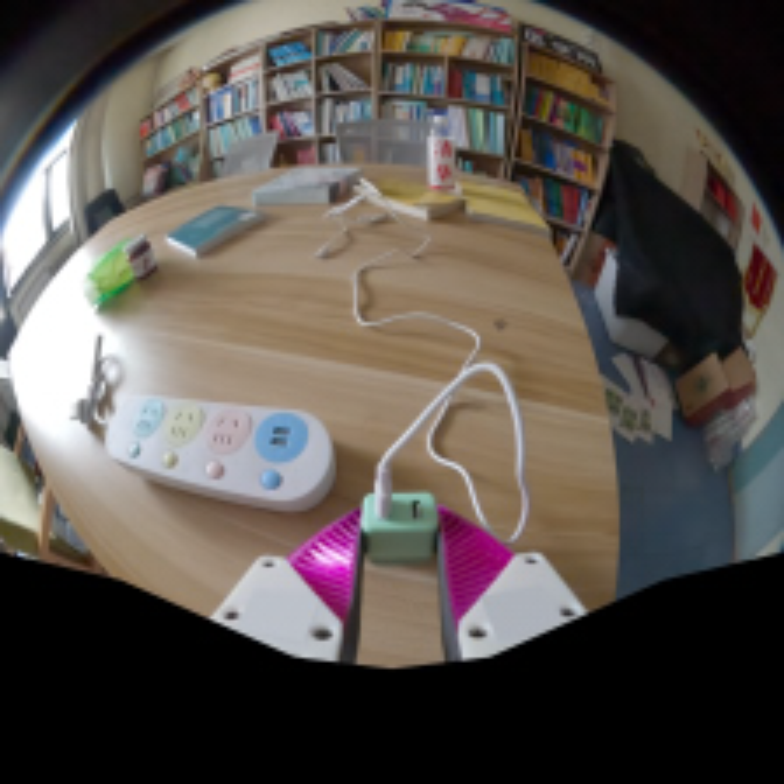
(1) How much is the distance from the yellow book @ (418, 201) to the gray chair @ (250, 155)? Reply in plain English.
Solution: Between the yellow book @ (418, 201) and the gray chair @ (250, 155), the distance is 77.6 inches.
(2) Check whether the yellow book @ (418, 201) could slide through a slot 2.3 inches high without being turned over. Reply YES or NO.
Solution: YES
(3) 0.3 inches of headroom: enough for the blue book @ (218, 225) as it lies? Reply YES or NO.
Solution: NO
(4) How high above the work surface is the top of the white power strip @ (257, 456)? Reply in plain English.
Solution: The top of the white power strip @ (257, 456) is 1.5 inches above the work surface.
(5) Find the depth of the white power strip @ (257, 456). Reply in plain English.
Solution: Measured from the camera, the white power strip @ (257, 456) is 7.7 inches away.
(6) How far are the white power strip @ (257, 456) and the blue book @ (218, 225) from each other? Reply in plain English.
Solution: Between the white power strip @ (257, 456) and the blue book @ (218, 225), the distance is 21.8 inches.
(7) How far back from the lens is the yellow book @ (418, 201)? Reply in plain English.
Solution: The yellow book @ (418, 201) appears at a camera distance of 19.9 inches.
